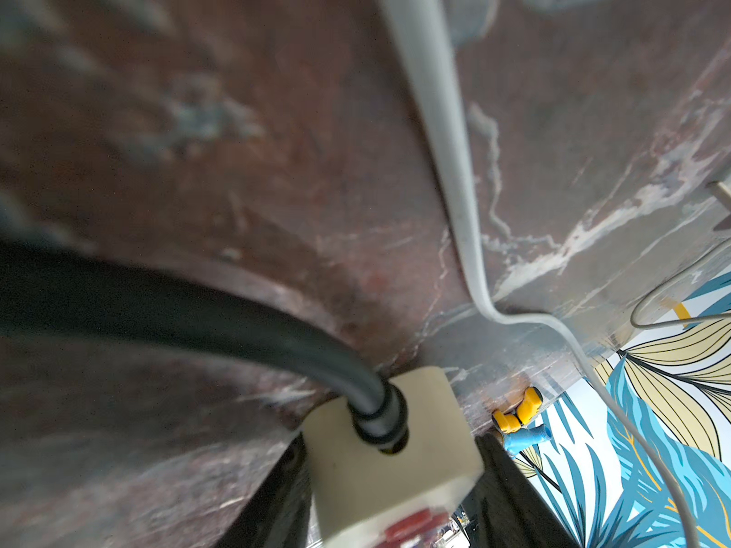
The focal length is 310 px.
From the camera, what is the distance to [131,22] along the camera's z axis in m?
0.024

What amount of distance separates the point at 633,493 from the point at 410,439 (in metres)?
0.781

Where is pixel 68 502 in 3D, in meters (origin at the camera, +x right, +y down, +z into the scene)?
(-0.059, 0.043, 0.066)

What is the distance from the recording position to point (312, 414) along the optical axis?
0.088 metres

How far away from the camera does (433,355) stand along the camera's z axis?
0.102 meters

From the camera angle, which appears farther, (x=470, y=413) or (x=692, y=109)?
(x=470, y=413)

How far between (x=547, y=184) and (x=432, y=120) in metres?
0.037

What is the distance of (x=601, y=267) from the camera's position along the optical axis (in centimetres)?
11.9

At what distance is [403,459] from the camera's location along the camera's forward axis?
0.256 ft

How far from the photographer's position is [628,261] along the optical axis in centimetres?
13.3

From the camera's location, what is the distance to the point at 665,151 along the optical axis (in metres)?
0.073

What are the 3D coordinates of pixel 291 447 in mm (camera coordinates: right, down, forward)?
(-20, 44, 86)

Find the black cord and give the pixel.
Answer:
[190, 314]

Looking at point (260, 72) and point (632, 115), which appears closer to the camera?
point (260, 72)

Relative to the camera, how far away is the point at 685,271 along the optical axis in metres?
0.220

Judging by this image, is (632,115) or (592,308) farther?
(592,308)

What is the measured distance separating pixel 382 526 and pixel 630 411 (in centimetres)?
71.9

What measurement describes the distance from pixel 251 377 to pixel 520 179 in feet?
0.209
